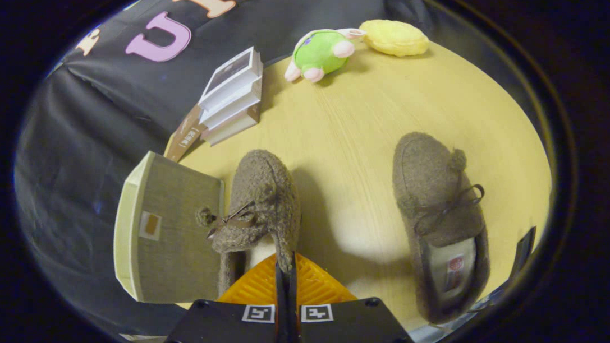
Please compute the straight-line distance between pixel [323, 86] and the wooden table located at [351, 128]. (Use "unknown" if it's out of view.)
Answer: 6.0 inches
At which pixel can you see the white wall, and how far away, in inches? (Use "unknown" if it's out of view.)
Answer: unknown
